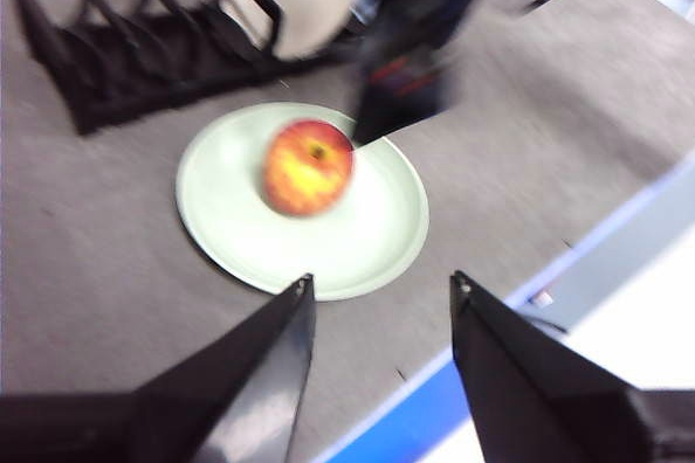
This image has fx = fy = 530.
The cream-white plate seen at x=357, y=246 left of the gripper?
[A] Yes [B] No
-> A
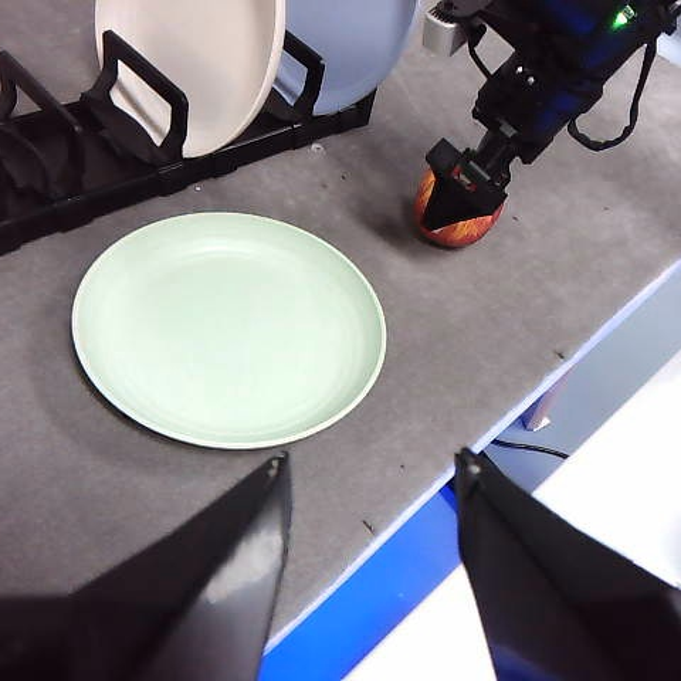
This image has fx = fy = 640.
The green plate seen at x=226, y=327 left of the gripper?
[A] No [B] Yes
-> B
